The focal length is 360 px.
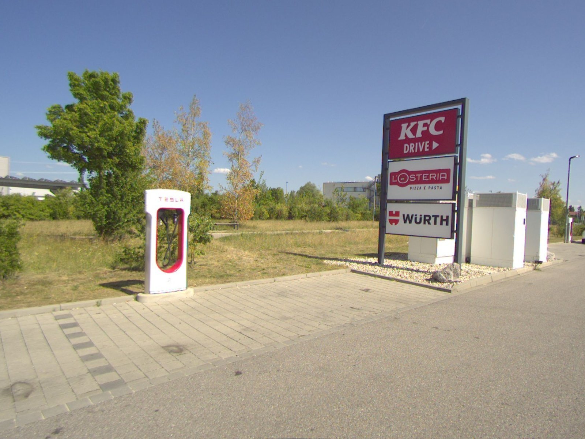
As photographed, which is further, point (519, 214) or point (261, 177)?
point (261, 177)

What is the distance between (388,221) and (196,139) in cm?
1910

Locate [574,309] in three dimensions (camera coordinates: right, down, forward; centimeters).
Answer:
(496, 151, 622)

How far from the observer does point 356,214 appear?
5355 centimetres

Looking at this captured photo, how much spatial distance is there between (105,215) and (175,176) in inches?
598

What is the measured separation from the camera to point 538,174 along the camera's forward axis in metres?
64.1

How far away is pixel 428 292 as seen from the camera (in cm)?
750

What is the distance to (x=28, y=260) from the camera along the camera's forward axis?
28.2 feet

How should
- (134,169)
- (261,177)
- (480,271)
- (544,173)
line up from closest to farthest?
(480,271) < (134,169) < (261,177) < (544,173)

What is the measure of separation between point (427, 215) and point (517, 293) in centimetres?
284

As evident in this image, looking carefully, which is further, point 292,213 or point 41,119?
point 292,213

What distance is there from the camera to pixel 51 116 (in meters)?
10.7

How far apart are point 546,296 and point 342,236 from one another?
1308cm

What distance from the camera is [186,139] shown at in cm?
2688

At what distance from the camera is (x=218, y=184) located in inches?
1073

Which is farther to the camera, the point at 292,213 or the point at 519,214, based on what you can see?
the point at 292,213

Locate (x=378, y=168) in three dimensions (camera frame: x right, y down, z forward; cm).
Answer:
(252, -142, 1051)

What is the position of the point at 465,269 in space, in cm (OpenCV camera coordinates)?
(468, 130, 967)

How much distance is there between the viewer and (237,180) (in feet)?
87.5

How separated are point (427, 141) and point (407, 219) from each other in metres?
2.09

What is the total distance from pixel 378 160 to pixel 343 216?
34680mm

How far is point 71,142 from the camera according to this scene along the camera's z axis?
34.4 feet

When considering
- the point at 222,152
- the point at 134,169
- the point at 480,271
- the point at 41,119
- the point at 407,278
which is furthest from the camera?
the point at 222,152
